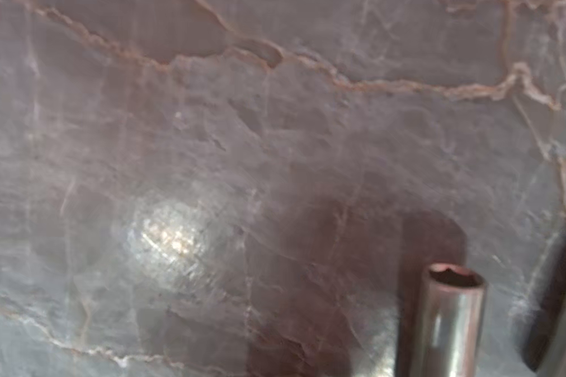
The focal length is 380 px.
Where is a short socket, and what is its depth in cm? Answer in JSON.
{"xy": [451, 288], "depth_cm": 8.5}
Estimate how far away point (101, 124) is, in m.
0.093
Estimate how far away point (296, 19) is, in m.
0.087
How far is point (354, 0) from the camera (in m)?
0.085
